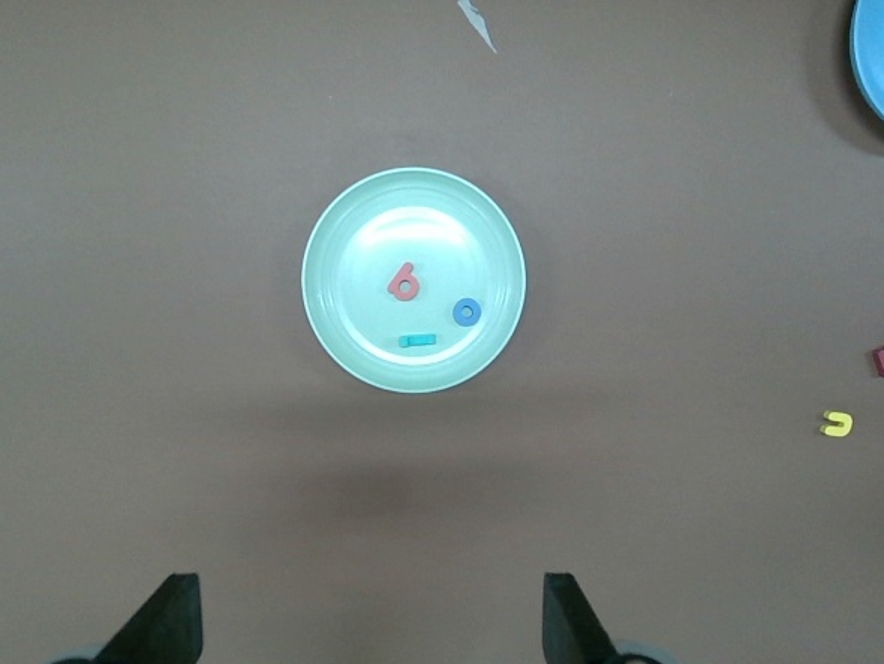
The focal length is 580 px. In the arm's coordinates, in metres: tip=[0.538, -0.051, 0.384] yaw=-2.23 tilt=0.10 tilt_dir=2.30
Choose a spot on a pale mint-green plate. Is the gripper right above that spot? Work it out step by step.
Pale mint-green plate: pixel (421, 333)
Where the gripper would land: (407, 356)
Gap right in the picture ≈ 0.015 m
Gap up in the picture ≈ 0.020 m
Picture right, in the arm's axes = (cos(yaw), sin(yaw)) = (cos(-2.23), sin(-2.23)) = (-0.612, -0.790)
Picture up, in the arm's axes = (-sin(yaw), cos(yaw)) = (0.790, -0.612)
Move = gap right × picture right + gap up × picture up = 0.015 × (-0.612, -0.790) + 0.020 × (0.790, -0.612) = (0.007, -0.024) m
Goal = tip + move = (0.538, -0.051) + (0.007, -0.024) = (0.545, -0.075) m
Length of the move = √(0.007² + (-0.024)²) = 0.025 m
Lined up (within 0.02 m)? 0.025 ≥ 0.02, so no
